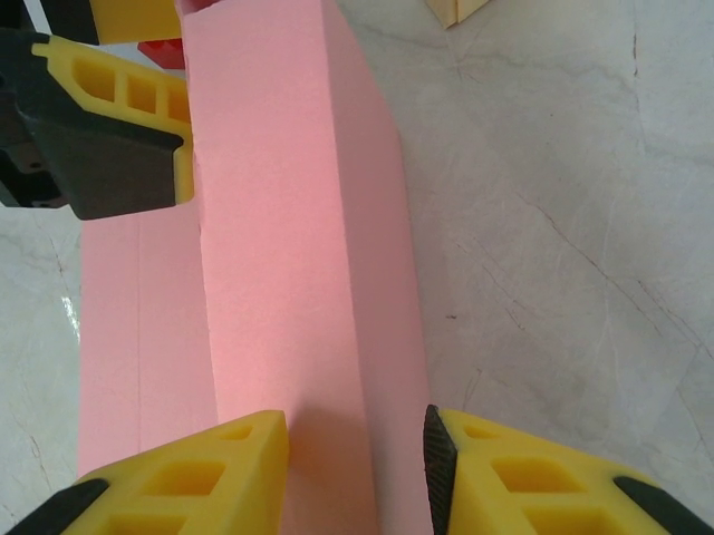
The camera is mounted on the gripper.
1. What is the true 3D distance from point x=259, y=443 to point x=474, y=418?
approximately 1.6 inches
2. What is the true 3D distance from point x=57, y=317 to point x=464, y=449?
approximately 10.3 inches
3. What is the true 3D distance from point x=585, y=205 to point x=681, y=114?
approximately 1.9 inches
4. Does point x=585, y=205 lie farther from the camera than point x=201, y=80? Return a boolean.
true
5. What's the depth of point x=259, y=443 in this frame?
approximately 2.9 inches
